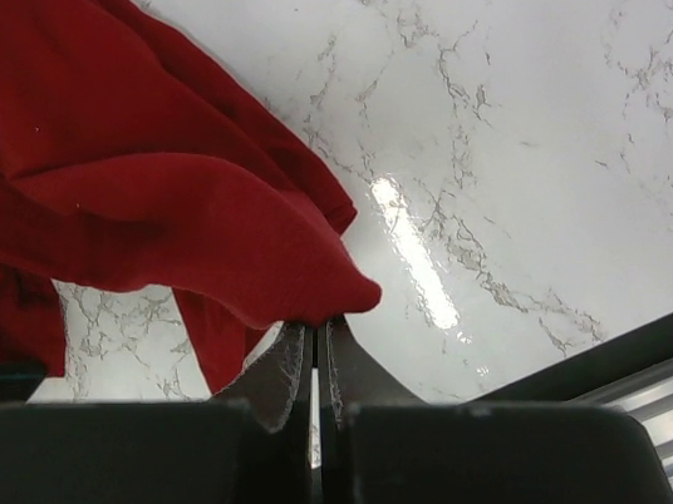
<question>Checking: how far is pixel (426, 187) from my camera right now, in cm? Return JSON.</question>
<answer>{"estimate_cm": 29.6}</answer>
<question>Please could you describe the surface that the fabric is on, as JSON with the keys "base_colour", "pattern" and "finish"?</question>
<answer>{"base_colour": "white", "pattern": "grey marble-like veins", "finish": "glossy"}</answer>
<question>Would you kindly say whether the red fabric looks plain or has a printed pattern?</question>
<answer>The red fabric looks plain, with folds but no visible printed pattern.</answer>
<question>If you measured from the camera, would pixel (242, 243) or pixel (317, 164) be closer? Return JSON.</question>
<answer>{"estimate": "pixel (242, 243)"}</answer>
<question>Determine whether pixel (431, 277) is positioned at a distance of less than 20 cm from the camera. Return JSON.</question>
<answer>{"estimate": false}</answer>
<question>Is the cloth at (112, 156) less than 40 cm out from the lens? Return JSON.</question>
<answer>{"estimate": true}</answer>
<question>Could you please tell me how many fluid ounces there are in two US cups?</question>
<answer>There are 16 US fluid ounces in two US cups.</answer>
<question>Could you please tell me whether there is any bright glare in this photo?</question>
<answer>Yes, there is a bright, elongated streak of reflected light to the right of the red fabric.</answer>
